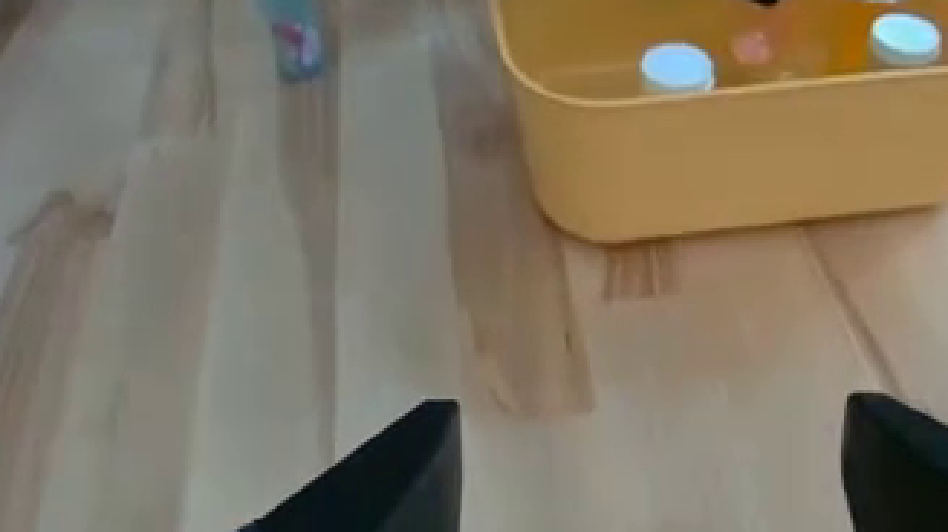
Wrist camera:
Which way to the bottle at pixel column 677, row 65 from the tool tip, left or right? right
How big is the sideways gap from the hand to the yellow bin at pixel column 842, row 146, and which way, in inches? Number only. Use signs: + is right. 3.1
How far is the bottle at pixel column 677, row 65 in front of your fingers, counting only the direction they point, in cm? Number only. 24.9
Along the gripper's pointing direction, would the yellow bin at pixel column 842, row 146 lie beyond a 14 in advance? No.
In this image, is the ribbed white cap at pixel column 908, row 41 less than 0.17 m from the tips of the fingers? No.
